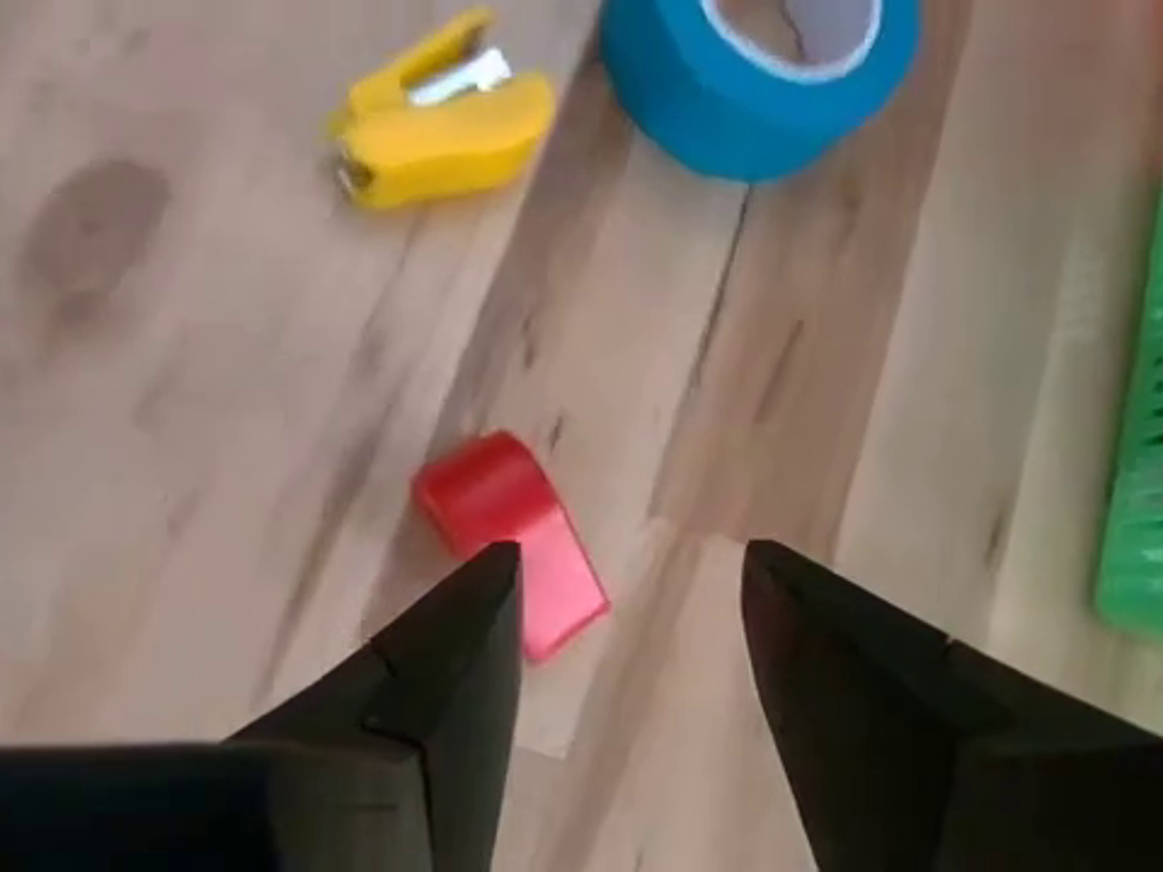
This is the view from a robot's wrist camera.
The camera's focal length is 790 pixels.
From where the picture was taken, the small yellow stapler is about 0.135 metres away.
Physically, the small yellow stapler is about 0.038 metres in length.
